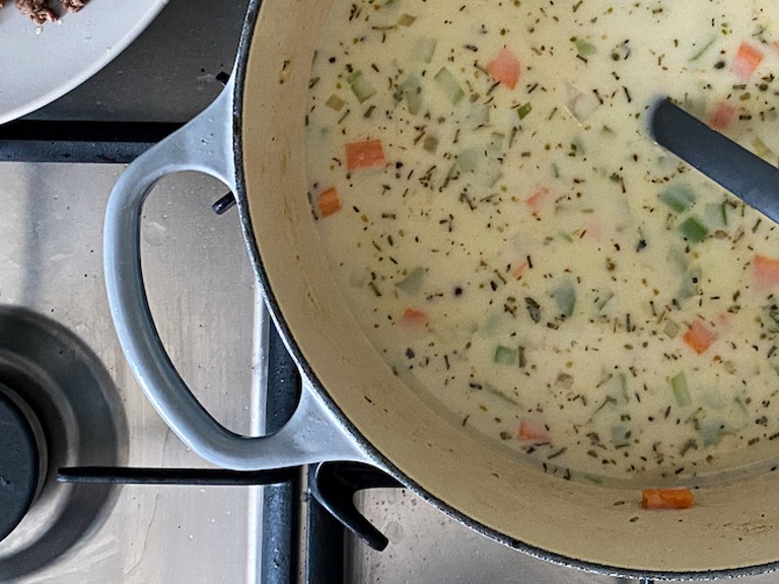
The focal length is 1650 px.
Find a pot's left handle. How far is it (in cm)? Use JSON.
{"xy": [141, 329], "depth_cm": 48.2}
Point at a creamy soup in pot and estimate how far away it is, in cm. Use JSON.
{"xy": [567, 160], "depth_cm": 55.3}
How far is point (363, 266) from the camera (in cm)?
55.7
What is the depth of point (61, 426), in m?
0.574
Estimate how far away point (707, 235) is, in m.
0.556
